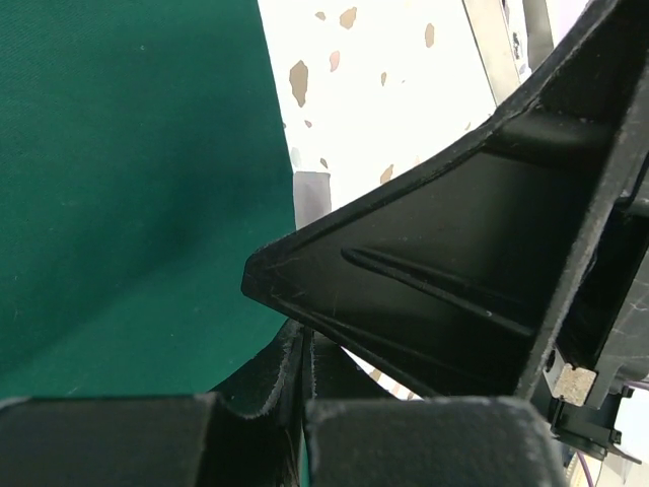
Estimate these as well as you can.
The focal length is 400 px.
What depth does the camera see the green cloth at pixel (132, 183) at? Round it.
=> It's about 17 centimetres away.
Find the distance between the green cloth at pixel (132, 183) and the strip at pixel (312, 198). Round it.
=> ~8 centimetres
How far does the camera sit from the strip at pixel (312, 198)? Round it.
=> Its depth is about 14 centimetres.
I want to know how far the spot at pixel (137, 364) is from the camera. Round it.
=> Somewhere near 18 centimetres.
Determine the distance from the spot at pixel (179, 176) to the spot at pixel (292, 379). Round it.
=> About 13 centimetres apart.
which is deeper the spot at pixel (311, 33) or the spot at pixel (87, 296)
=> The spot at pixel (311, 33).
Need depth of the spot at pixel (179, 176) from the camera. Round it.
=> 18 centimetres or so.
